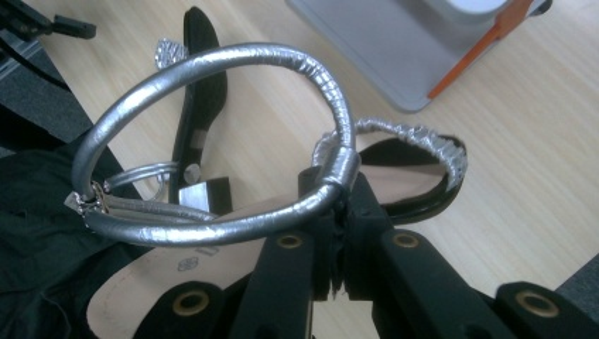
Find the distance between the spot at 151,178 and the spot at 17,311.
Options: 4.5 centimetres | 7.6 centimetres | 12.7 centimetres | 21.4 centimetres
21.4 centimetres
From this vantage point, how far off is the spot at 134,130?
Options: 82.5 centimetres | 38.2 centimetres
38.2 centimetres
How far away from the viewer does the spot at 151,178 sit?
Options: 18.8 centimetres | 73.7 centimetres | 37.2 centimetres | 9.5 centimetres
37.2 centimetres
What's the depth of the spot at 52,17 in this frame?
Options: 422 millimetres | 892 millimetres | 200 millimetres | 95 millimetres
422 millimetres
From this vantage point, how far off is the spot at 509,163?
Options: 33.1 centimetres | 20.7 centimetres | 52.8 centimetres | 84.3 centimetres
33.1 centimetres
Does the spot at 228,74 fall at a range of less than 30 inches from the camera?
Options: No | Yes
Yes
